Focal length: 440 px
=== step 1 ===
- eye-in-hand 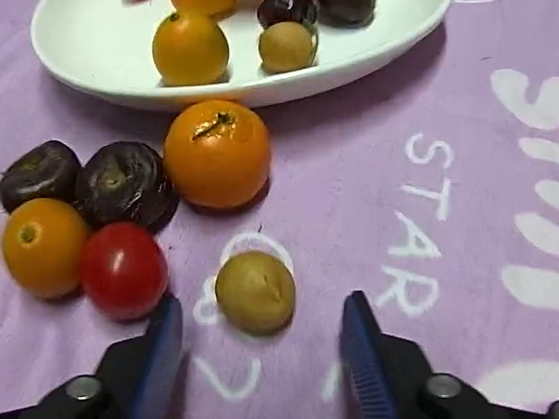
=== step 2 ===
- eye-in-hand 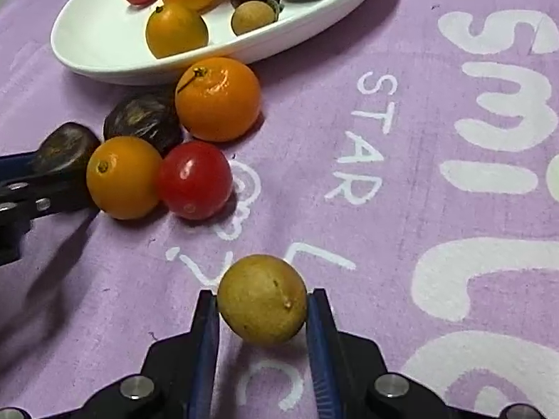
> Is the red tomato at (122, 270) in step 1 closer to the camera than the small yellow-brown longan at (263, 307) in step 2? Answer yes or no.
No.
